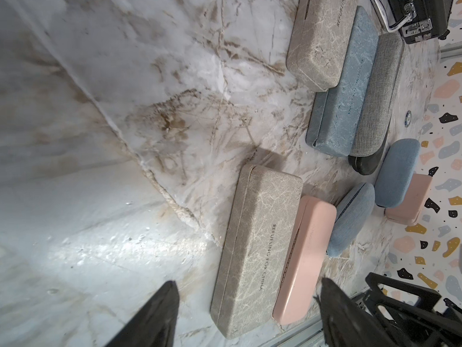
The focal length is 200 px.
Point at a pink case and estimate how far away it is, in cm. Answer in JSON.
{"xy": [316, 211], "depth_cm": 25.5}
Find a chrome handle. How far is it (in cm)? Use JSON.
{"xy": [409, 7], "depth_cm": 32.8}
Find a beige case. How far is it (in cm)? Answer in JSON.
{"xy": [267, 193], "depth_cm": 18.6}
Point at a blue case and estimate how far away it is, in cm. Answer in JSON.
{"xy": [338, 104], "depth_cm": 23.7}
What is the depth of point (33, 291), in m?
0.120
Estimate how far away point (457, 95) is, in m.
0.642
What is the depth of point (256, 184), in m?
0.182
